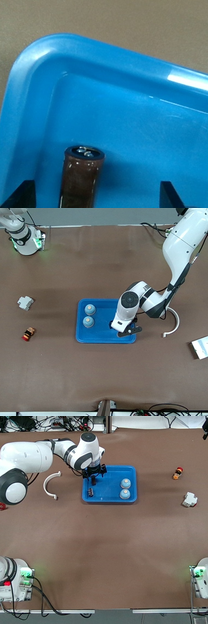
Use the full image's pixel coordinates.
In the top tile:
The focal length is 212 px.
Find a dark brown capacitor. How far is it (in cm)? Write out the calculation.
Pixel: (79, 192)
Endpoints: (60, 190), (94, 194)
Apparent size = √((94 − 60)² + (194 − 190)²) = 34 px
True size ≈ 2.4 cm
Depth = focal length × true size ÷ apparent size = 212 × 2.4 ÷ 34 = 15.0 cm
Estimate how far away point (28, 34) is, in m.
0.159
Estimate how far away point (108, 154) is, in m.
0.170
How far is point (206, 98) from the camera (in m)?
0.141
